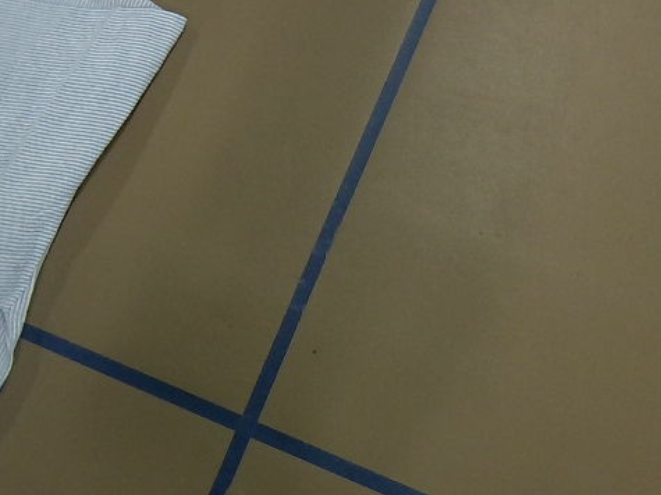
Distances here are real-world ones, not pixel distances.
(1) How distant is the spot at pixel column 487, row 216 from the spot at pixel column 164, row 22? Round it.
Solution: 25 centimeters.
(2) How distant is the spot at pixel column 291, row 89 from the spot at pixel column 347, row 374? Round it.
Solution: 19 centimeters.
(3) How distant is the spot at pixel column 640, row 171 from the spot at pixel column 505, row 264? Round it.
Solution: 11 centimeters.
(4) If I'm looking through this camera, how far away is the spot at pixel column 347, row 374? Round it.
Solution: 39 centimeters.
